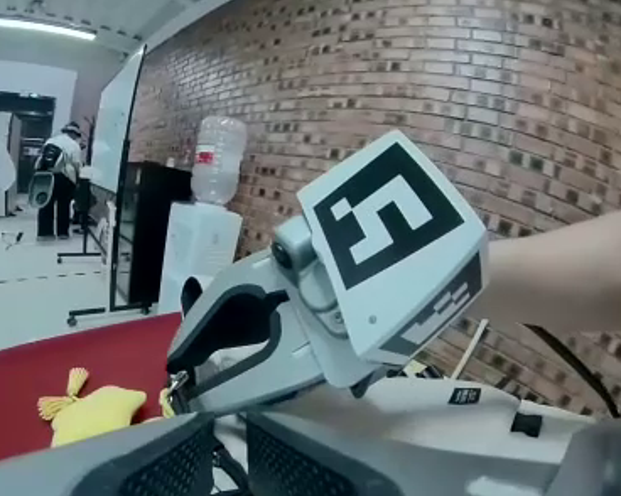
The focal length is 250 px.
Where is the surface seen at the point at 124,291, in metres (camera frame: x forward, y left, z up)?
(1.517, 1.353, -0.287)

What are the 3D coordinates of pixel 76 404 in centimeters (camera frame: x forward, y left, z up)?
(12.0, 17.8, -12.3)

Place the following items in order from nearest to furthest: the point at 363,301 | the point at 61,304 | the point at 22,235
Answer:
the point at 363,301 < the point at 61,304 < the point at 22,235

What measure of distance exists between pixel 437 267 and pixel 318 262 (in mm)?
64

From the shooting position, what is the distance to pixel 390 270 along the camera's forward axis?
0.336ft

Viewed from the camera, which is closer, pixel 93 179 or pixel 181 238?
pixel 181 238

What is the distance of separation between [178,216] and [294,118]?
0.791 meters

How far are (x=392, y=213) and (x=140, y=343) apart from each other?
12.21 inches

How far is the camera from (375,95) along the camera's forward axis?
3.623ft

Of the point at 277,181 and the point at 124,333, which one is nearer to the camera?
the point at 124,333

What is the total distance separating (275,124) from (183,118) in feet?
3.381

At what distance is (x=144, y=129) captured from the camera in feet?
7.437

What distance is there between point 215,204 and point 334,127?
695mm

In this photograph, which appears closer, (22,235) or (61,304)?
(61,304)

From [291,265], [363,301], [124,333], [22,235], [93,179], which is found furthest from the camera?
[22,235]

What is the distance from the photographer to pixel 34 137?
243.4cm

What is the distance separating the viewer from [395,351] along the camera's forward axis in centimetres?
11.0

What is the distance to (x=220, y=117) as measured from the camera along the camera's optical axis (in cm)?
117.5

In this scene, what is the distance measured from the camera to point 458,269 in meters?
0.090

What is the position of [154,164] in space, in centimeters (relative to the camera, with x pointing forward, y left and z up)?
(144.2, 96.9, 58.9)

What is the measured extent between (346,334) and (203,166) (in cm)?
126.6

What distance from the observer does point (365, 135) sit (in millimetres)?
1133

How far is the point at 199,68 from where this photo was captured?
5.762ft
